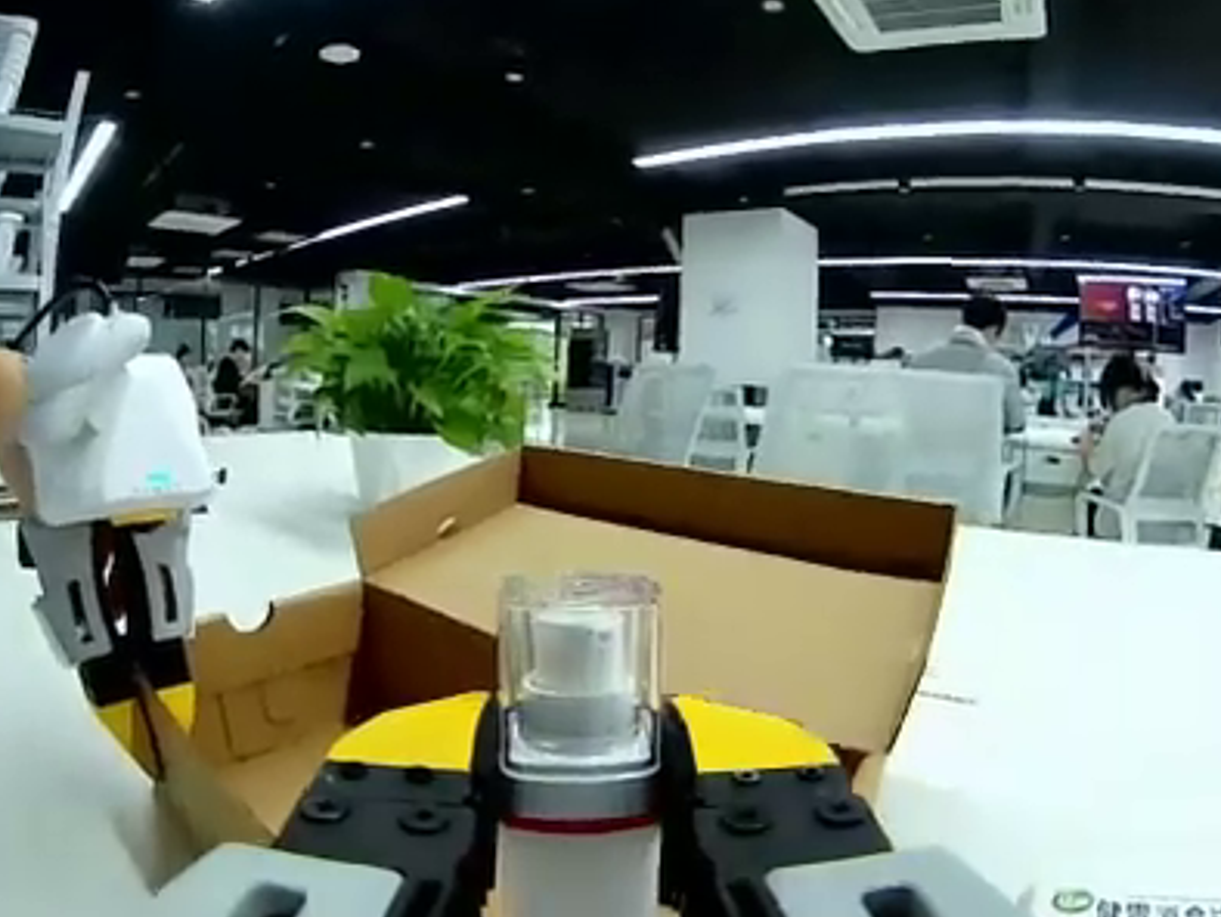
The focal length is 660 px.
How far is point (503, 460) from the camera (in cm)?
46.3
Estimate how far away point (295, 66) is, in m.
3.11
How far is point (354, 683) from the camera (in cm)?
35.4
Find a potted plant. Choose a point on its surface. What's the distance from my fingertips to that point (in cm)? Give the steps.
Where the fingertips would meet: at (611, 673), depth ≈ 12.8 cm
Potted plant: at (429, 367), depth ≈ 81.0 cm
Ahead = object depth - fingertip depth = 81.0 - 12.8 = 68.2 cm
Right of the fingertips ≈ -17.2 cm
Down from the fingertips ≈ -10.5 cm
Total distance = √(ahead² + right² + down²) = √(68.2² + (-17.2)² + (-10.5)²) = 71.1 cm
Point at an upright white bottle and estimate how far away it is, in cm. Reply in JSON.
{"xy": [577, 893], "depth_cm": 8.7}
